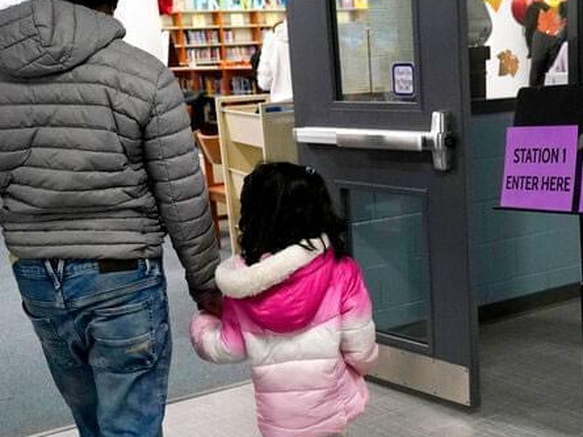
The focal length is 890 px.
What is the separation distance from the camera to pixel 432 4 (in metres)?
2.97

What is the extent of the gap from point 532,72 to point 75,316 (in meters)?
3.02

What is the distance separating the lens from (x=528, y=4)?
467 centimetres

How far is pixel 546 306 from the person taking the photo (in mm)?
4421

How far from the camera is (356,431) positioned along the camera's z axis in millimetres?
3088

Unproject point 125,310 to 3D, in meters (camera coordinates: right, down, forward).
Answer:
(-0.34, 0.19, 1.92)

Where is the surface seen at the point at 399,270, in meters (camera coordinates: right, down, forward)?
(0.42, 0.20, 3.44)

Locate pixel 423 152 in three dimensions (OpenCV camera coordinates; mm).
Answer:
(459, -228, 3080)

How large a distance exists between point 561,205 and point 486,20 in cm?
243

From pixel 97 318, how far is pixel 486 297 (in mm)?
2668

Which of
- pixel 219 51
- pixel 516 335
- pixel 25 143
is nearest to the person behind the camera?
pixel 25 143

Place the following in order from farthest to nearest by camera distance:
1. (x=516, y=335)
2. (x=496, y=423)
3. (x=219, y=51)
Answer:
(x=219, y=51) → (x=516, y=335) → (x=496, y=423)

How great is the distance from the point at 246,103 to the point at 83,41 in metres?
4.24

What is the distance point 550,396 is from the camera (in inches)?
128

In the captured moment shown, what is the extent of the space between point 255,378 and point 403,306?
1.44 meters

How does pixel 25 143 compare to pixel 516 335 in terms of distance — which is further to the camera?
pixel 516 335

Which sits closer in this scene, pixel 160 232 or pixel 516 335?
pixel 160 232

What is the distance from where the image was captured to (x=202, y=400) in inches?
138

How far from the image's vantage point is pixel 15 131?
6.20 feet

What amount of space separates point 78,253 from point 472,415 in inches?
69.6

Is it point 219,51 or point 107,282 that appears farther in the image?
point 219,51

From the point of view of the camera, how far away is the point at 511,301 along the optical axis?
14.1ft

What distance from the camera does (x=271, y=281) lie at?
1.94m
